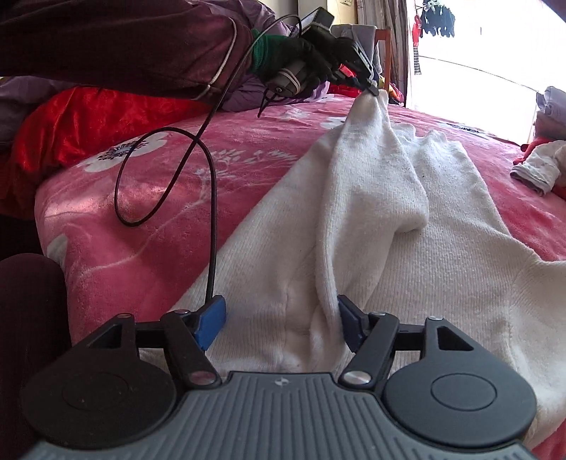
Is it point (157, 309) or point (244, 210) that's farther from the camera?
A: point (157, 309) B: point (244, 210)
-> B
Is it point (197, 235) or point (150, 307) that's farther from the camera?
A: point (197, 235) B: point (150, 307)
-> A
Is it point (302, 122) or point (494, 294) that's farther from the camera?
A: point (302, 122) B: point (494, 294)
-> A
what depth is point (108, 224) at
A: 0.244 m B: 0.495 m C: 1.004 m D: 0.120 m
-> A
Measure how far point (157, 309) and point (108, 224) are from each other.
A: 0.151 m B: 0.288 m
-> A
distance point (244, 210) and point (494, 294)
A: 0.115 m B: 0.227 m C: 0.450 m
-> B
